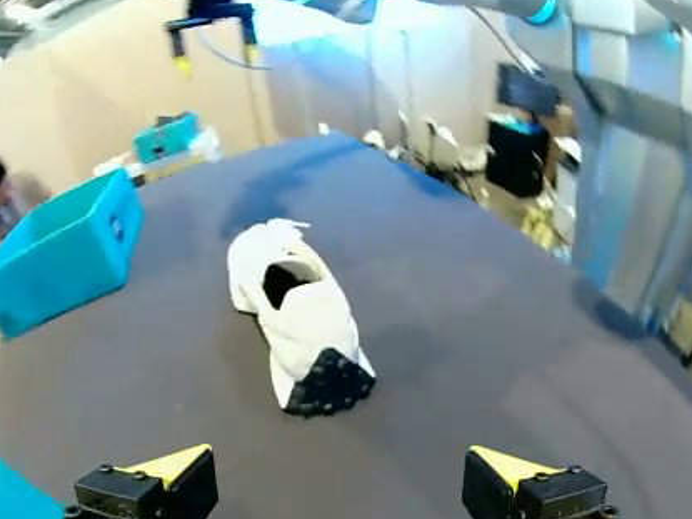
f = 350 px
(1) The shoe at (297, 311) — depth?
Solution: The depth is 25cm.
(2) The surface at (117, 404) — depth?
Solution: The depth is 31cm.
(3) The surface at (467, 171) — depth?
Solution: The depth is 219cm.
(4) The surface at (476, 65) — depth?
Solution: The depth is 228cm.
(5) The surface at (190, 156) — depth?
Solution: The depth is 168cm.
